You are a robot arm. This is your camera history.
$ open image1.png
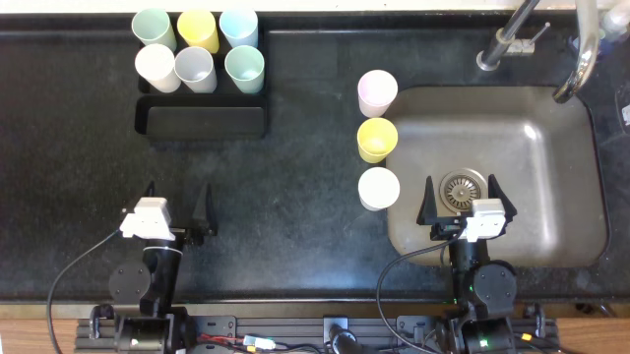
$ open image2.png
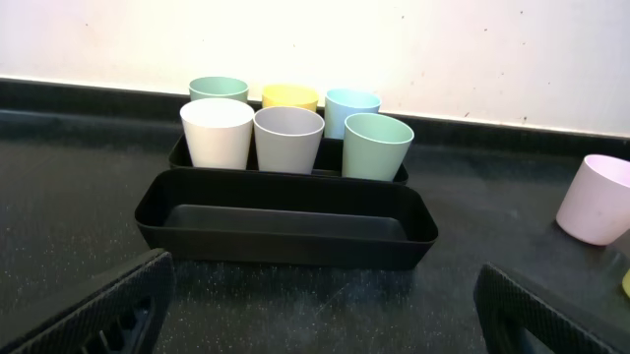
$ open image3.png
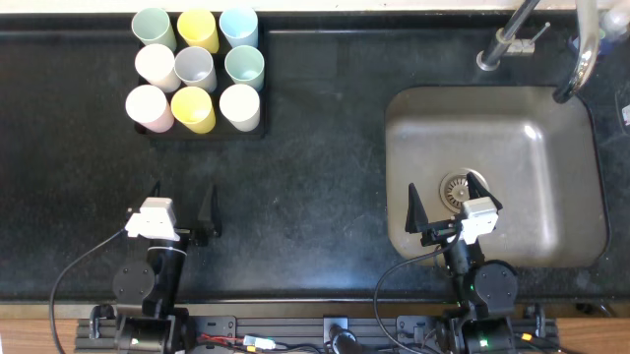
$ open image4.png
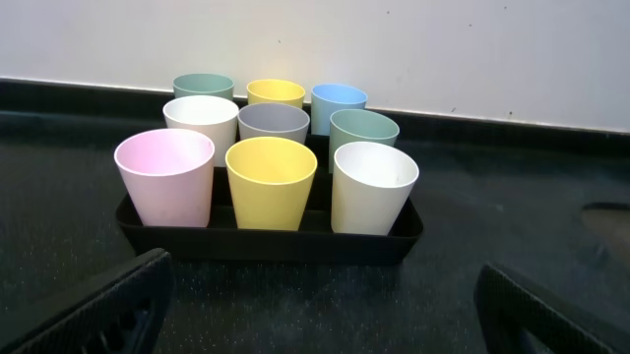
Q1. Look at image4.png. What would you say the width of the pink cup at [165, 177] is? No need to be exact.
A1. 7 cm

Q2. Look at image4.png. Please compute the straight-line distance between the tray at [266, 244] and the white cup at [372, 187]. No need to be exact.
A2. 10 cm

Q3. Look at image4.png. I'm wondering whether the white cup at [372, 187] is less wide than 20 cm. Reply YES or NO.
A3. YES

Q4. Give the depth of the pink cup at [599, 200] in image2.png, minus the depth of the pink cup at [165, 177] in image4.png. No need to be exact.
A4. 11 cm

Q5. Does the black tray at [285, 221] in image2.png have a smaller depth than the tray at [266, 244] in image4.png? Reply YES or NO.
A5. NO

